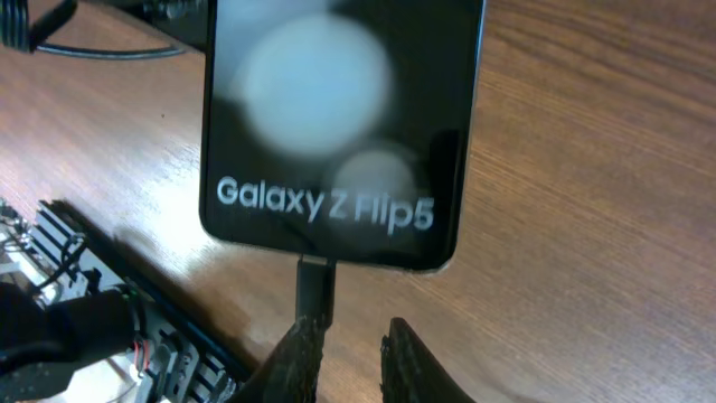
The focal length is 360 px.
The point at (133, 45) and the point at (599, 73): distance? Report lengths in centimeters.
43.2cm

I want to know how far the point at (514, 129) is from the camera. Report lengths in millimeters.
239mm

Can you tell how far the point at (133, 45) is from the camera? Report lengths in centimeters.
38.8cm

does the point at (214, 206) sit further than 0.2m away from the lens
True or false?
false

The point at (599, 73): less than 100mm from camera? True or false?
false

